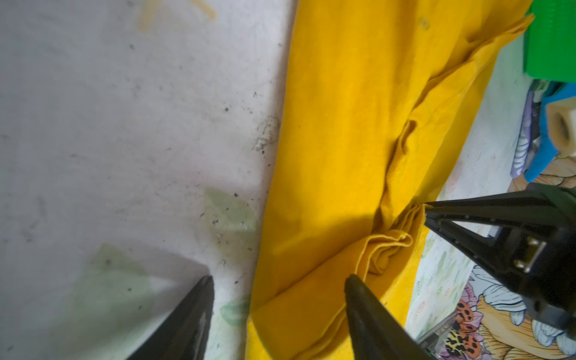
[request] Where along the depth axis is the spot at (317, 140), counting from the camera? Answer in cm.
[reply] Around 9.6 centimeters.
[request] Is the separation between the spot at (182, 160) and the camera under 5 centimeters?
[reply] no
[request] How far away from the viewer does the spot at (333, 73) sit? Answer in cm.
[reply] Depth: 9.0 centimeters.
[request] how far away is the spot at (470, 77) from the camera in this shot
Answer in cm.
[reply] Roughly 14.6 centimeters from the viewpoint.
